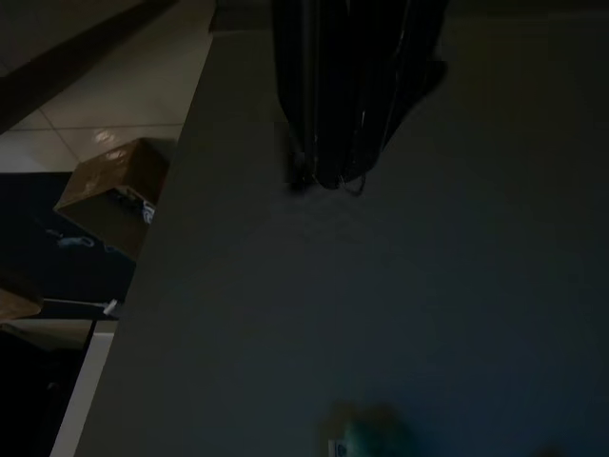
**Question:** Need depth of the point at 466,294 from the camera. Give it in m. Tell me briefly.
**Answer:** The point at 466,294 appears at a camera distance of 0.421 meters.

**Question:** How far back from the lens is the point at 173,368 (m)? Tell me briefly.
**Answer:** The distance between the lens and the point at 173,368 is 0.391 meters.

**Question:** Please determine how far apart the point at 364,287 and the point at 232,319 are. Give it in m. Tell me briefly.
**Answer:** Measured point to point, the point at 364,287 and the point at 232,319 are 0.150 meters apart.

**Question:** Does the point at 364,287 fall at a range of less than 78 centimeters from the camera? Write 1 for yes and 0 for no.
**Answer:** 1

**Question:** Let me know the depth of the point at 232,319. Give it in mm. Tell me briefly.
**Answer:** The distance from the camera to the point at 232,319 is 417 millimeters.

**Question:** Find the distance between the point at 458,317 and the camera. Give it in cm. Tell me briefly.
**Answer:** The camera sees the point at 458,317 at a depth of 40.6 centimeters.

